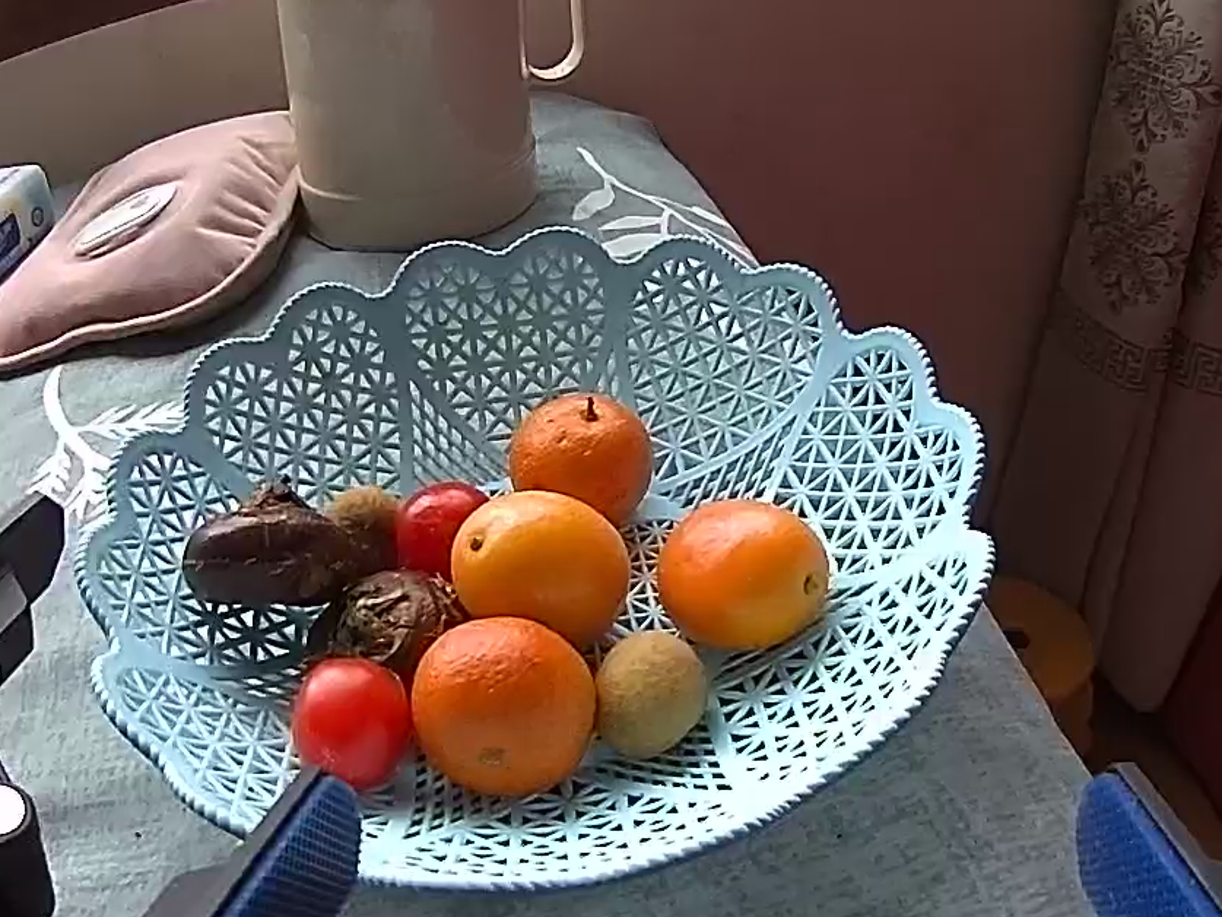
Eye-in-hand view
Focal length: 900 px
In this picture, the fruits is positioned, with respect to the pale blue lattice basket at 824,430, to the left.
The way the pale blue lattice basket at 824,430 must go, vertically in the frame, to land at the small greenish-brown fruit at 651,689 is down.
